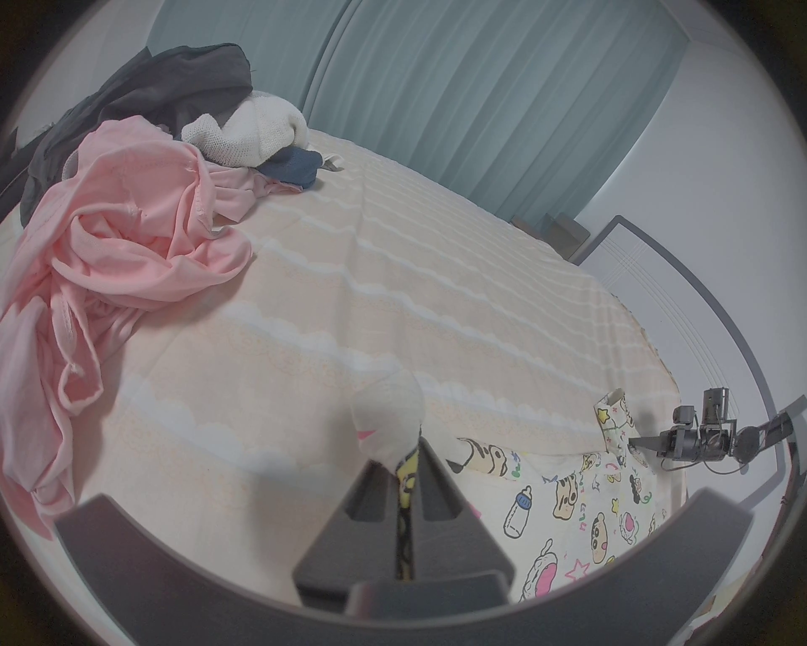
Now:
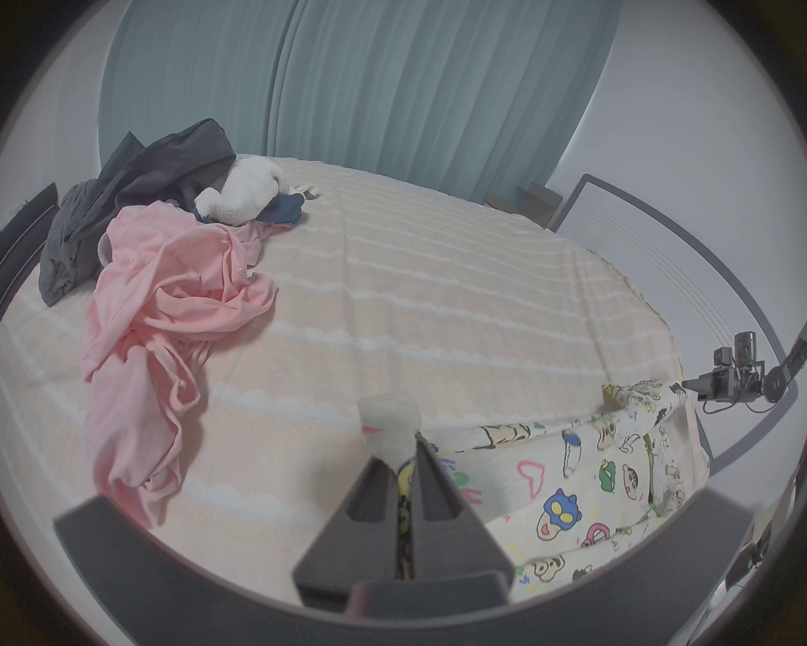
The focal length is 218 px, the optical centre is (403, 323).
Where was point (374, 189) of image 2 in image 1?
[403, 179]
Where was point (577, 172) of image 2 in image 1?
[609, 211]
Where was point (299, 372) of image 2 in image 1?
[246, 387]
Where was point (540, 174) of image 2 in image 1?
[572, 206]
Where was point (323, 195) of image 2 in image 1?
[346, 170]
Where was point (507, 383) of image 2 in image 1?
[533, 442]
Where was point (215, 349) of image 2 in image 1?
[145, 323]
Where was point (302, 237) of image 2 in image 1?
[308, 204]
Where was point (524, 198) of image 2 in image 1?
[550, 227]
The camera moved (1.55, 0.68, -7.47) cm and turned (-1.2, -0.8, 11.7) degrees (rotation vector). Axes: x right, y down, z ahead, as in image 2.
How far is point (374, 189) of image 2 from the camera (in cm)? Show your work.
In image 1: (403, 179)
Lens distortion: too large to triangulate
Estimated depth ≈ 65.6 cm
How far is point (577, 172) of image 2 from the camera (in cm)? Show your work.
In image 1: (609, 211)
Lens distortion: too large to triangulate
Estimated depth ≈ 93.2 cm
